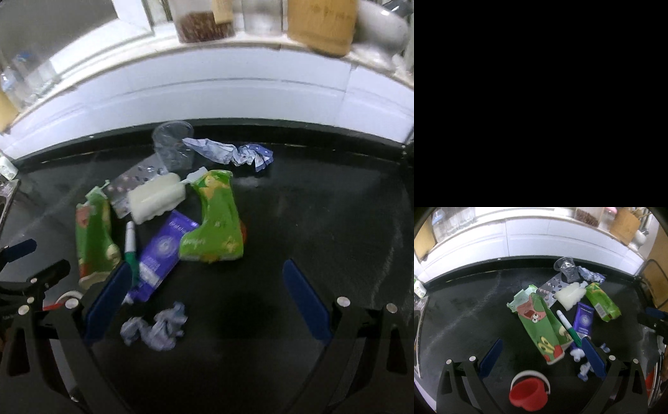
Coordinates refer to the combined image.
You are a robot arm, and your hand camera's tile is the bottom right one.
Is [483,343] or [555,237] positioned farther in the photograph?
[555,237]

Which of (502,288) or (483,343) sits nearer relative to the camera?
(483,343)

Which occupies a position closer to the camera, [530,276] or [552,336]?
[552,336]

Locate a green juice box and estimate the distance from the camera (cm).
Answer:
[602, 301], 21.9 cm

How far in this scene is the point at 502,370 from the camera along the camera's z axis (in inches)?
6.42

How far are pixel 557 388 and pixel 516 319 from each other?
18.0cm

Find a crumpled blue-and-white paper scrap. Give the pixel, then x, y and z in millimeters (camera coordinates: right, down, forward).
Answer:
(584, 369), at (89, 122, 161)

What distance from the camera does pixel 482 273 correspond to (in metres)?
0.279

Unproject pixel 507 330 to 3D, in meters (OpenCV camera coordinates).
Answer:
(-0.075, 0.045, 0.205)

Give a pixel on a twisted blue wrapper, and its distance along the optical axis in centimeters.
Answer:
(590, 275), 27.5 centimeters

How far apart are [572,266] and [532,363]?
0.267m

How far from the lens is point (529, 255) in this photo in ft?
0.892

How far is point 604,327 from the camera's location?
228mm

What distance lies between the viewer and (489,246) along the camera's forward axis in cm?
21.6

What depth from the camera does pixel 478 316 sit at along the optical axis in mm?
212

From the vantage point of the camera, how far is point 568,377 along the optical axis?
6.58 inches

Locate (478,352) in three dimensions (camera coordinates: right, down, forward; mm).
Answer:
(-143, 96, 172)

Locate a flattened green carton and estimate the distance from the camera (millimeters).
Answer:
[539, 328], 172 millimeters

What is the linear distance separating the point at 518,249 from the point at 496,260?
0.257 ft

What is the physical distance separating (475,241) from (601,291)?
38.7 centimetres

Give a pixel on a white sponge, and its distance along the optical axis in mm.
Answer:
[570, 296], 224 mm

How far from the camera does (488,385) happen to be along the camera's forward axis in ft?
0.461

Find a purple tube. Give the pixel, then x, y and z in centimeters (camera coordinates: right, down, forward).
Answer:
(584, 321), at (10.3, 2.8, 21.9)
